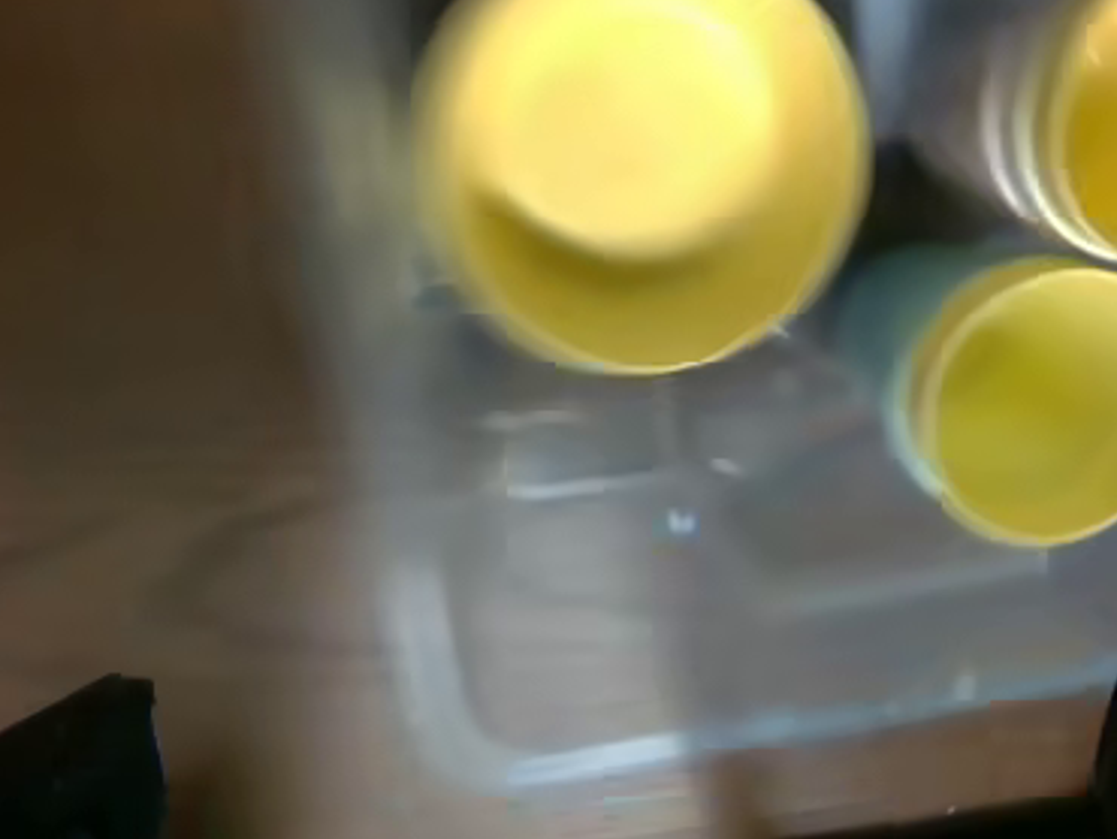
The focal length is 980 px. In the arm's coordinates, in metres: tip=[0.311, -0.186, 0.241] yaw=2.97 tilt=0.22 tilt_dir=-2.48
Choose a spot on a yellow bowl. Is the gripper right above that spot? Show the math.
Yellow bowl: at (641, 113)
Going straight down, the gripper lands at: (506, 300)
Offset right in the image ≈ 0.045 m
Offset up in the image ≈ 0.050 m
Image right, in the arm's axes = (cos(yaw), sin(yaw)) = (cos(2.97), sin(2.97)) = (-0.985, 0.171)
Image up, in the arm's axes = (-sin(yaw), cos(yaw)) = (-0.171, -0.985)
Move = offset right × image right + offset up × image up = 0.045 × (-0.985, 0.171) + 0.050 × (-0.171, -0.985) = (-0.053, -0.042) m
New position = tip + move = (0.311, -0.186) + (-0.053, -0.042) = (0.258, -0.228) m
Distance to move = √((-0.053)² + (-0.042)²) = 0.068 m
Lined up (within 0.02 m)? 0.068 ≥ 0.02, so no
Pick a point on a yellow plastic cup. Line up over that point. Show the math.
Yellow plastic cup: at (1021, 357)
Going straight down, the gripper lands at: (506, 300)
Offset right in the image ≈ 0.157 m
Offset up in the image ≈ -0.020 m
Image right, in the arm's axes = (cos(yaw), sin(yaw)) = (cos(2.97), sin(2.97)) = (-0.985, 0.171)
Image up, in the arm's axes = (-sin(yaw), cos(yaw)) = (-0.171, -0.985)
Move = offset right × image right + offset up × image up = 0.157 × (-0.985, 0.171) + (-0.020) × (-0.171, -0.985) = (-0.151, 0.047) m
New position = tip + move = (0.311, -0.186) + (-0.151, 0.047) = (0.160, -0.139) m
Distance to move = √((-0.151)² + 0.047²) = 0.158 m
Already lined up (within 0.02 m)? 0.158 ≥ 0.02, so no
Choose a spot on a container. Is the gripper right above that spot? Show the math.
Container: at (680, 583)
Going straight down, the gripper lands at: (506, 300)
Offset right in the image ≈ 0.069 m
Offset up in the image ≈ -0.129 m
Image right, in the arm's axes = (cos(yaw), sin(yaw)) = (cos(2.97), sin(2.97)) = (-0.985, 0.171)
Image up, in the arm's axes = (-sin(yaw), cos(yaw)) = (-0.171, -0.985)
Move = offset right × image right + offset up × image up = 0.069 × (-0.985, 0.171) + (-0.129) × (-0.171, -0.985) = (-0.046, 0.139) m
New position = tip + move = (0.311, -0.186) + (-0.046, 0.139) = (0.265, -0.047) m
Distance to move = √((-0.046)² + 0.139²) = 0.146 m
Lined up (within 0.02 m)? 0.146 ≥ 0.02, so no
